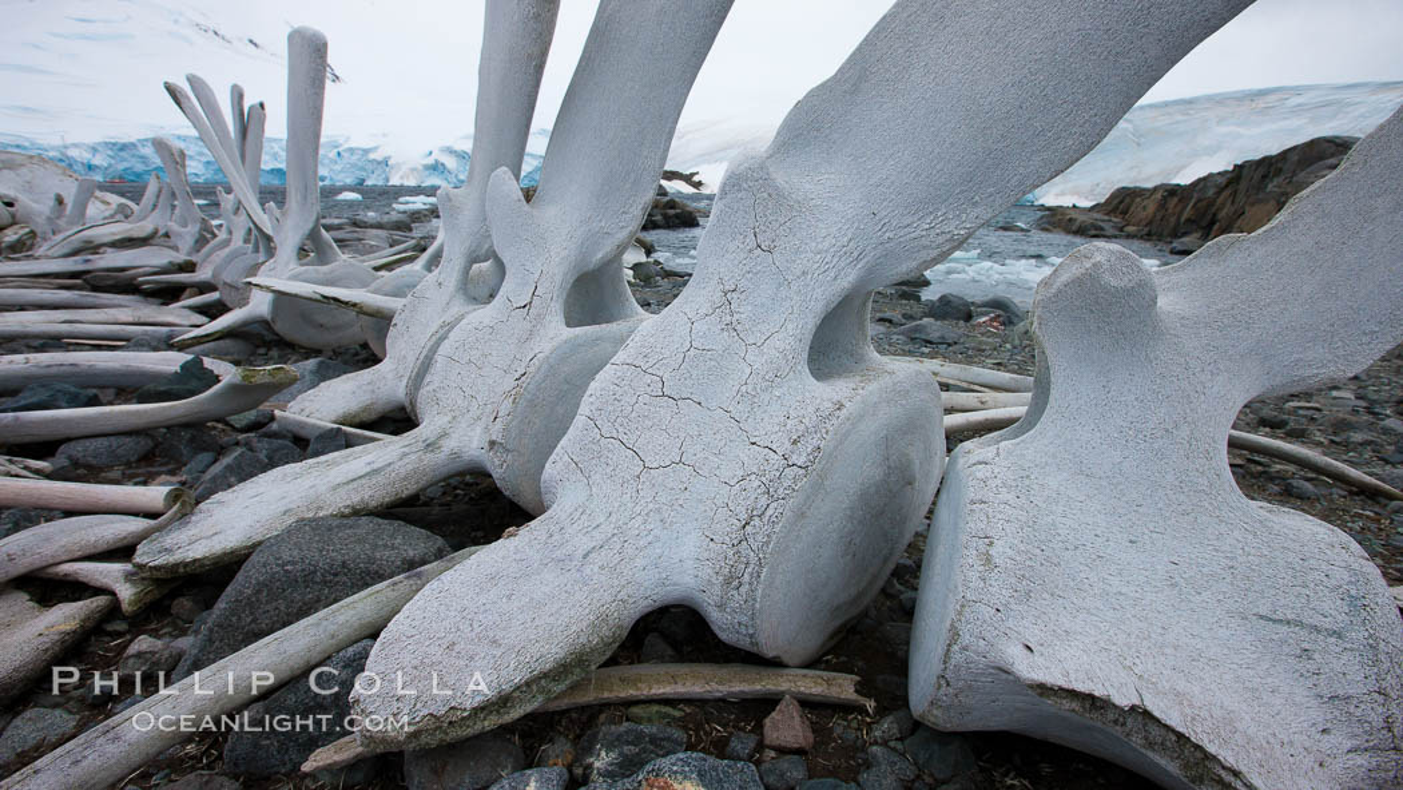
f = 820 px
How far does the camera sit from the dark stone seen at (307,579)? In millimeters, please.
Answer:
970
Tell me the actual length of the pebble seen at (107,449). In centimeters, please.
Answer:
18.0
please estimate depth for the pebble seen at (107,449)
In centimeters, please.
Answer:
145.8
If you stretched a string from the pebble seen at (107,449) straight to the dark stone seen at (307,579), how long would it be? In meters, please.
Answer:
0.774
